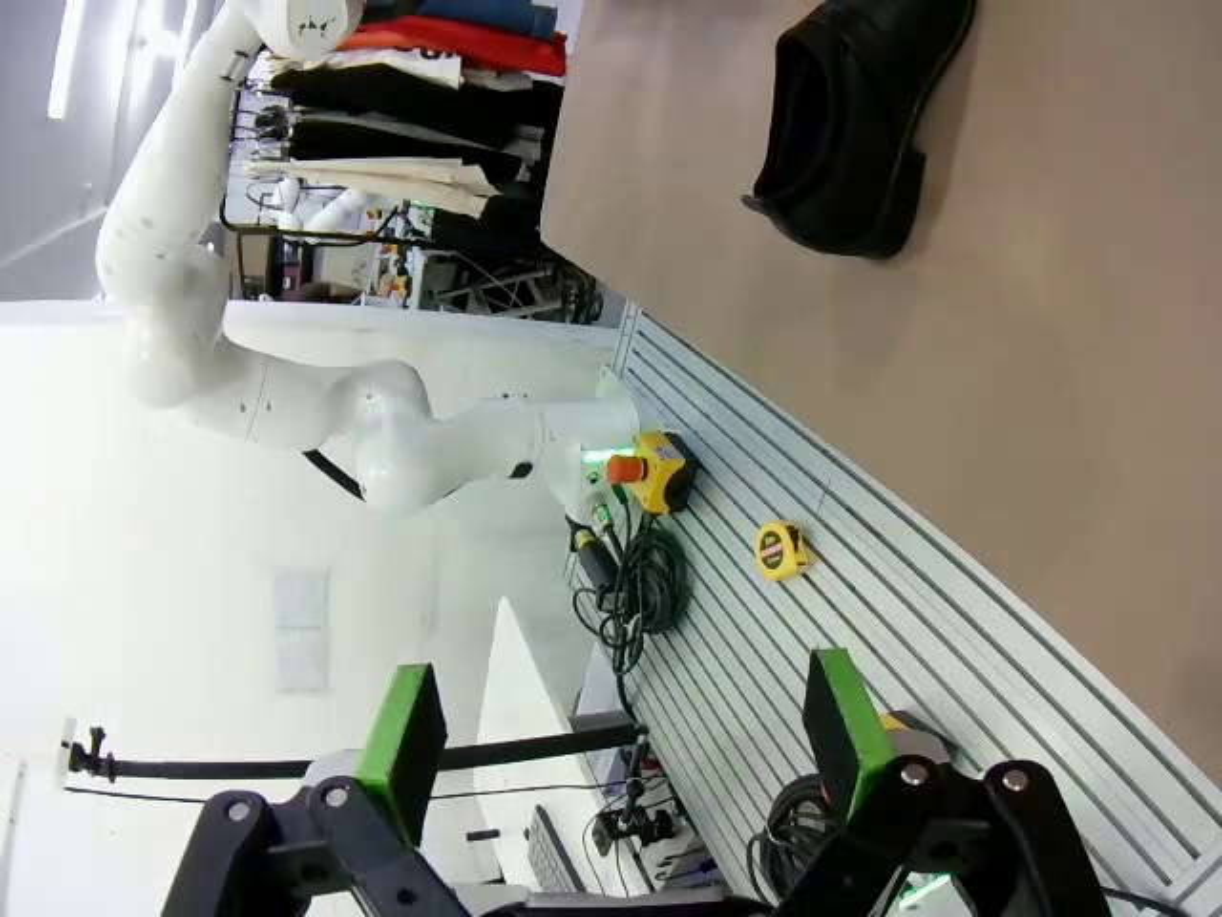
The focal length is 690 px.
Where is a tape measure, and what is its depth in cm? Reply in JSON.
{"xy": [783, 554], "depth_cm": 67.6}
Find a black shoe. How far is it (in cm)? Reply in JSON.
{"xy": [863, 65], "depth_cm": 31.3}
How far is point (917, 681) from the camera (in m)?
0.53
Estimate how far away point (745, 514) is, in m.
0.78
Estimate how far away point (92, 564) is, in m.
1.59
